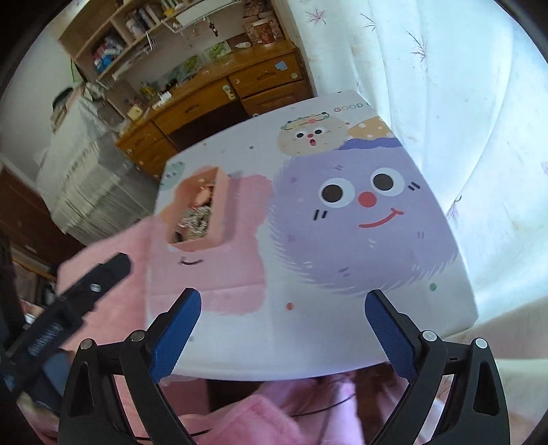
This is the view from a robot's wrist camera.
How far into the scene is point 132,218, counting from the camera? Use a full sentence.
In camera coordinates, point 132,218 has a depth of 146.3 centimetres.

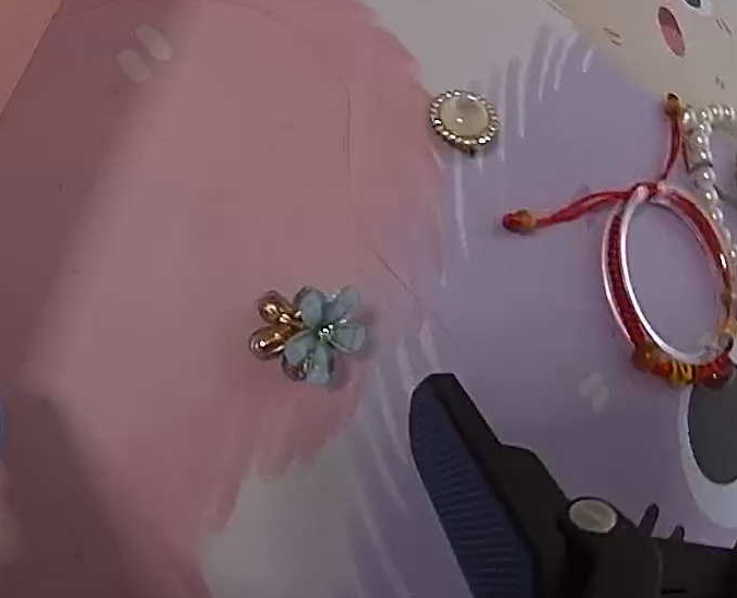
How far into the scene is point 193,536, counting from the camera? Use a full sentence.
In camera coordinates, point 193,536 has a depth of 12.8 centimetres.

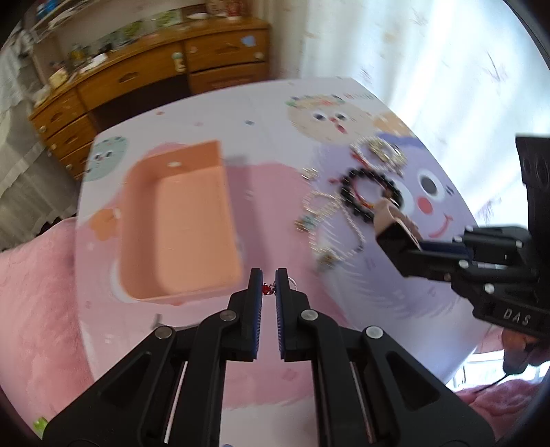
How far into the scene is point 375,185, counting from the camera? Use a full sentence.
In camera coordinates, point 375,185 has a depth of 27.9 centimetres.

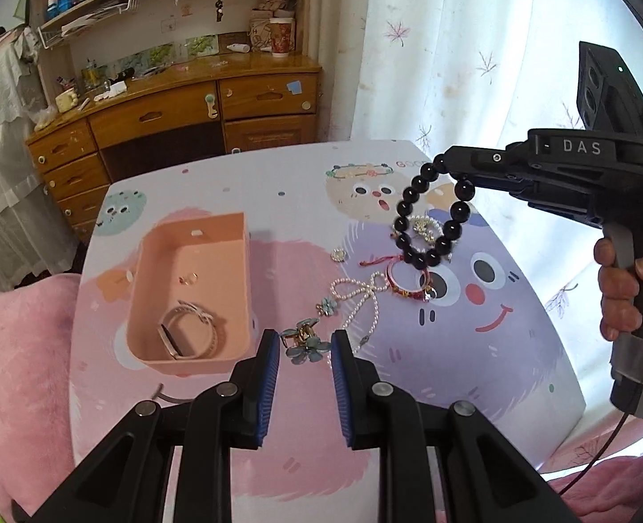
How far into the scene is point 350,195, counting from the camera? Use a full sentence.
In camera coordinates, point 350,195 has a depth of 42.4 centimetres.

